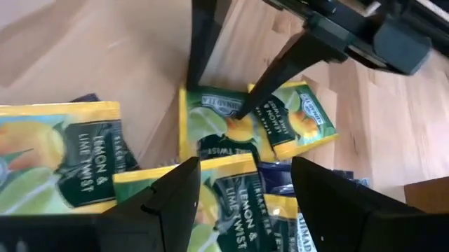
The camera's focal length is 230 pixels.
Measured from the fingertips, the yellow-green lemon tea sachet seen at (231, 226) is 4.0cm away.
